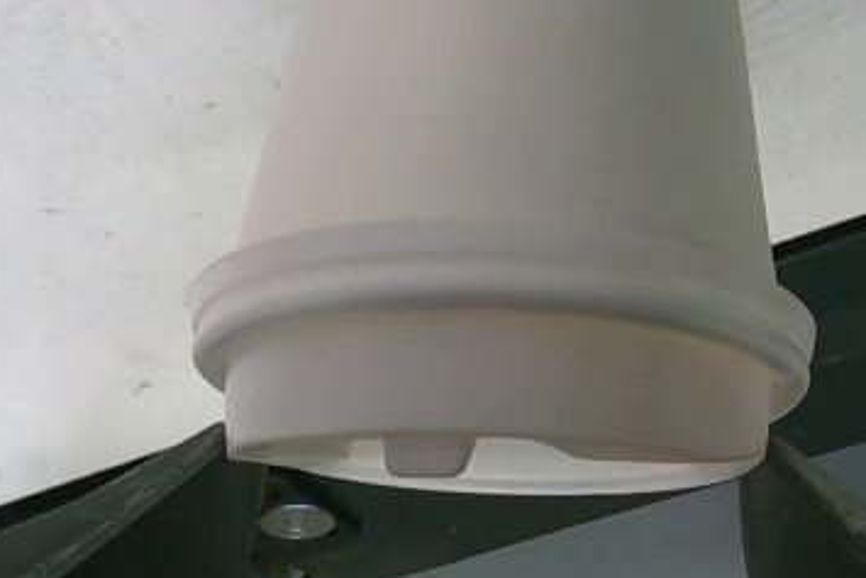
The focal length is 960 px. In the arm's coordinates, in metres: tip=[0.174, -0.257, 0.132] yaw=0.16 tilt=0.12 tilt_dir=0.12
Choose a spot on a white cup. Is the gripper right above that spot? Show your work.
White cup: at (498, 281)
Spot straight below the gripper: (497, 450)
Error right in the image ≈ 0.001 m
Error up in the image ≈ 0.058 m
Image right, in the arm's axes = (cos(yaw), sin(yaw)) = (cos(0.16), sin(0.16)) = (0.987, 0.159)
Image up, in the arm's axes = (-sin(yaw), cos(yaw)) = (-0.159, 0.987)
Move = error right × image right + error up × image up = 0.001 × (0.987, 0.159) + 0.058 × (-0.159, 0.987) = (-0.008, 0.057) m
Target = tip + move = (0.174, -0.257) + (-0.008, 0.057) = (0.166, -0.200) m
Distance to move = √((-0.008)² + 0.057²) = 0.058 m
Lined up (within 0.02 m)? 0.058 ≥ 0.02, so no
